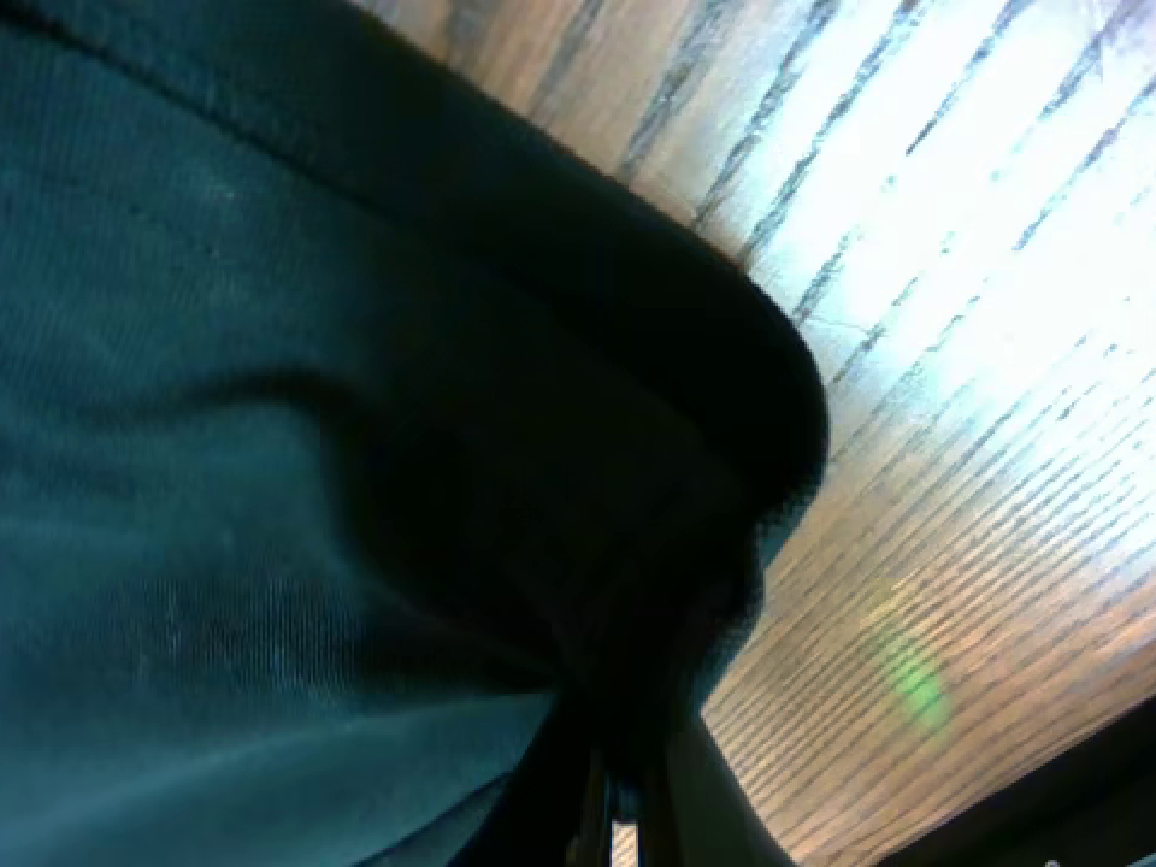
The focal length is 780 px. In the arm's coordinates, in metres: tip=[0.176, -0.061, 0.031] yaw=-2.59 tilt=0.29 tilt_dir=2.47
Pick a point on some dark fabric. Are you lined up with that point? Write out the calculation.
Dark fabric: at (343, 422)
Spot straight below the gripper: (600, 522)
Error right in the picture: about -0.036 m
Error up in the picture: about 0.018 m
Picture right, in the arm's axes = (cos(yaw), sin(yaw)) = (cos(-2.59), sin(-2.59)) = (-0.852, -0.524)
Picture up, in the arm's axes = (-sin(yaw), cos(yaw)) = (0.524, -0.852)
Move = error right * picture right + error up * picture up = -0.036 * (-0.852, -0.524) + 0.018 * (0.524, -0.852) = (0.040, 0.004) m
New position = tip + move = (0.176, -0.061) + (0.040, 0.004) = (0.216, -0.057) m
Distance to move = sqrt(0.040^2 + 0.004^2) = 0.040 m
Lined up (within 0.02 m)? 0.040 >= 0.02, so no
